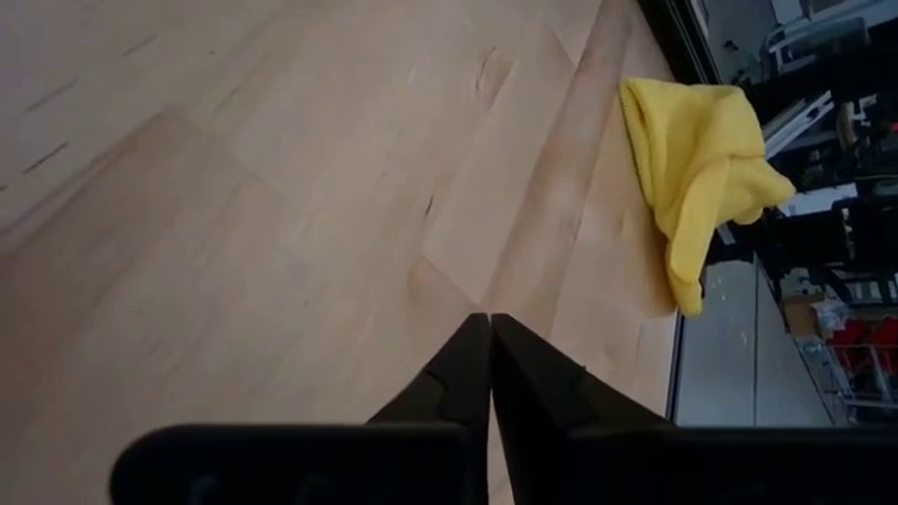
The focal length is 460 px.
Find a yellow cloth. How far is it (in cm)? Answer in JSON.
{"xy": [709, 181], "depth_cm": 32.5}
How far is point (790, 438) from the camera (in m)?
0.03
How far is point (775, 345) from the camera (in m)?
3.55
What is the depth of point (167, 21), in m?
0.12
